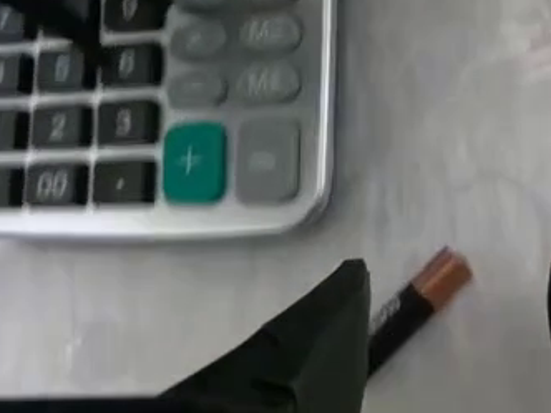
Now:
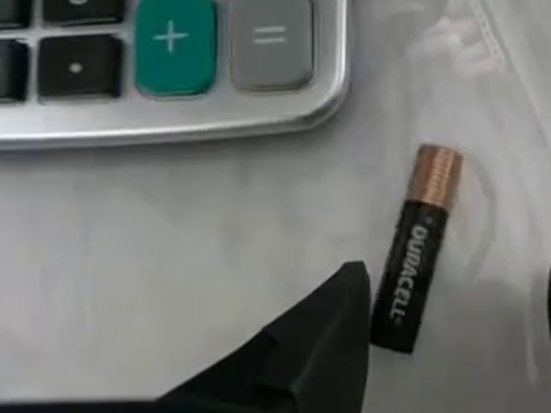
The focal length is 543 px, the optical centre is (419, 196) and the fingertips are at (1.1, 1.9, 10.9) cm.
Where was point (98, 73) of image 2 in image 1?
[136, 188]
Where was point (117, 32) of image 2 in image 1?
[151, 152]
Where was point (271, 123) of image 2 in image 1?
[265, 228]
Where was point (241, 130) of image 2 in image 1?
[243, 232]
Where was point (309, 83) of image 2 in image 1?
[297, 195]
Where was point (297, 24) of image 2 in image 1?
[286, 148]
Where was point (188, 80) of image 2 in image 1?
[204, 193]
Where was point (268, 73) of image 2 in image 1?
[263, 189]
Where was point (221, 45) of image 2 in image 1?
[229, 165]
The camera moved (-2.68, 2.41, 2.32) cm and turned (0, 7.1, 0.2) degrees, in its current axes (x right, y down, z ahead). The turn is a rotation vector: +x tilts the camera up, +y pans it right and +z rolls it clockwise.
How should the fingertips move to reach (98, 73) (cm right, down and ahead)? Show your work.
Same point in image 1: (136, 188)
Lens distortion: small
Corrected for the turn = (136, 188) rotated by (0, -7.1, -0.2) degrees = (44, 189)
Disparity in y = 189 - 73 = 116 px
Pixels from centre = 189 - 196 = -7 px
Depth = (focal length * move down - pixels from centre * move ahead) / disparity = (543 * 2.41 - (-7) * 2.32) / 116 = (1308.63 - (-16.24)) / 116 = 1324.87 / 116 = 11.4 cm
Right of the camera = (x - centre x) * depth / focal length = (98 - 419) * 11.4 / 543 = -6.7 cm
Down from the camera = (y - centre y) * depth / focal length = (73 - 196) * 11.4 / 543 = -2.6 cm
From the fingertips = (right, down, depth) - fingertips = (-6.7, -2.6, 11.4) - (1.1, 1.9, 10.9) = (-7.8, -4.5, 0.5) cm
Between the fingers? no
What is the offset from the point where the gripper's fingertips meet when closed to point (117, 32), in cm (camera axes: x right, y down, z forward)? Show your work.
Same point in image 1: (151, 152)
Lens distortion: small
Corrected for the turn = (151, 152) rotated by (0, -7.1, -0.2) degrees = (61, 150)
Disparity in y = 150 - 32 = 118 px
Pixels from centre = 150 - 196 = -46 px
Depth = (focal length * move down - pixels from centre * move ahead) / disparity = (543 * 2.41 - (-46) * 2.32) / 118 = (1308.63 - (-106.72)) / 118 = 1415.35 / 118 = 12.0 cm
Right of the camera = (x - centre x) * depth / focal length = (117 - 419) * 12.0 / 543 = -6.7 cm
Down from the camera = (y - centre y) * depth / focal length = (32 - 196) * 12.0 / 543 = -3.6 cm
From the fingertips = (right, down, depth) - fingertips = (-6.7, -3.6, 12.0) - (1.1, 1.9, 10.9) = (-7.8, -5.5, 1.1) cm
Between the fingers? no
